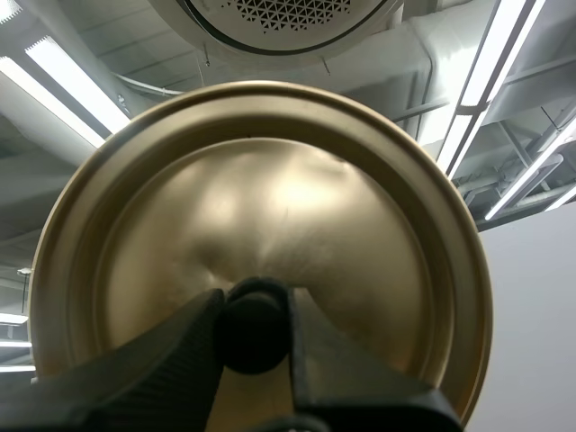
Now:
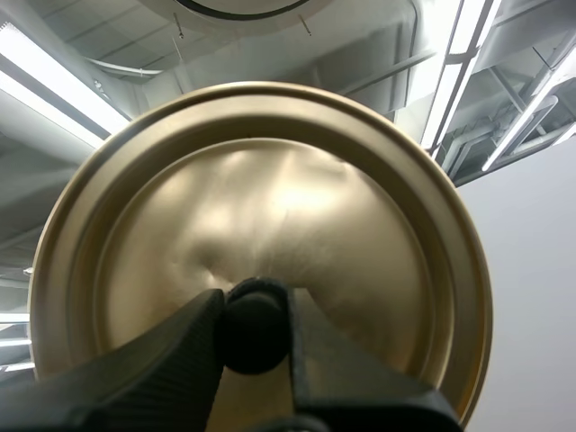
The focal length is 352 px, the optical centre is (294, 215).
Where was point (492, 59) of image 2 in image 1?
[501, 114]
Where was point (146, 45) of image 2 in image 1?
[171, 66]
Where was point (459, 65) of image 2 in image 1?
[469, 116]
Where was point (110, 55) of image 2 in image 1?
[135, 72]
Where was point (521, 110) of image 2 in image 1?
[527, 164]
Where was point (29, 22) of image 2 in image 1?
[66, 36]
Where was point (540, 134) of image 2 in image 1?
[544, 190]
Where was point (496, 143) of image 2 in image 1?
[500, 194]
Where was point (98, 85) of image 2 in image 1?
[121, 100]
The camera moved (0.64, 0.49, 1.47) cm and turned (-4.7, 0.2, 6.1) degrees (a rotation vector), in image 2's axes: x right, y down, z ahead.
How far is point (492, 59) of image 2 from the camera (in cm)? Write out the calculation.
Match in image 1: (501, 114)
Lens distortion: small
Corrected for the turn = (501, 114) rotated by (4.7, -0.2, -6.1) degrees = (492, 60)
Shift in y = 60 - 59 = 1 px, too small to triangulate
Estimated depth ≈ 238.0 cm
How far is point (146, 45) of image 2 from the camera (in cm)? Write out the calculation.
Match in image 1: (171, 66)
Lens distortion: small
Corrected for the turn = (171, 66) rotated by (4.7, -0.2, -6.1) degrees = (148, 45)
Shift in x = 148 - 146 = 2 px, too small to triangulate
Estimated depth ≈ 213.3 cm
